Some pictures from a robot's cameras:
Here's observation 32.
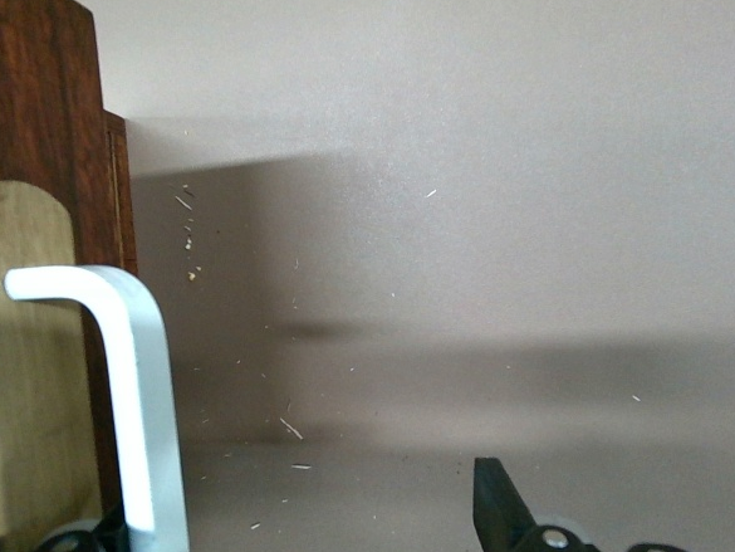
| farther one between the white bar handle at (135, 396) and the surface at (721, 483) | the surface at (721, 483) |
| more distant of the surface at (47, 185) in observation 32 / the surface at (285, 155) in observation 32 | the surface at (285, 155) in observation 32 |
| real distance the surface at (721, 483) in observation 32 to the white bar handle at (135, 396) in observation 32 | 266mm |
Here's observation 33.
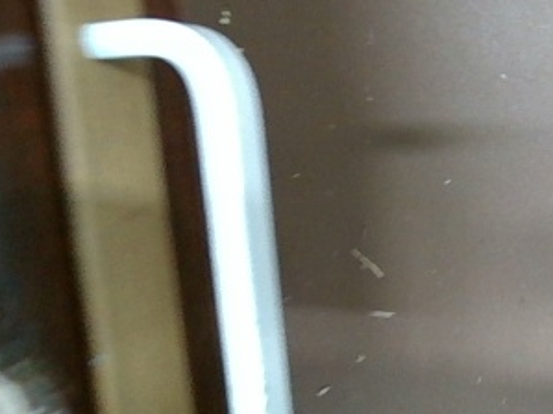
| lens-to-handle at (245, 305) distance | 148mm |
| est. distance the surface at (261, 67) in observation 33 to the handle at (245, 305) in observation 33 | 179mm |
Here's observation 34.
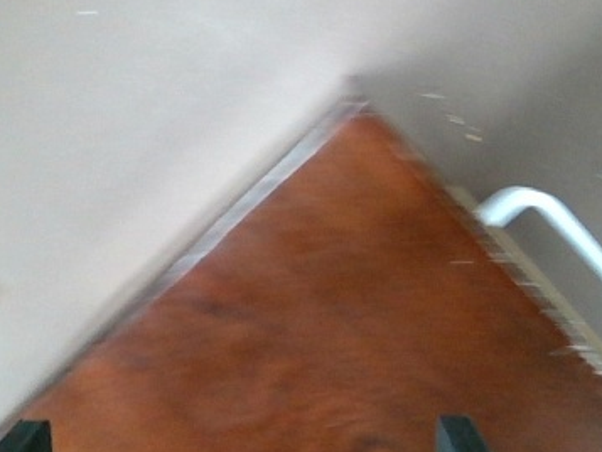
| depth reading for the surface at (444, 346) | 282mm |
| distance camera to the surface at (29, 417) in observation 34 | 303mm |
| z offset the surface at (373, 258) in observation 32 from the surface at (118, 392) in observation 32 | 155mm |
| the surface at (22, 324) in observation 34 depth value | 521mm |
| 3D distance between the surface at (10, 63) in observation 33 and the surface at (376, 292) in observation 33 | 192mm |
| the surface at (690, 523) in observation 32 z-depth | 236mm |
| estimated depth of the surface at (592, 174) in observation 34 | 469mm |
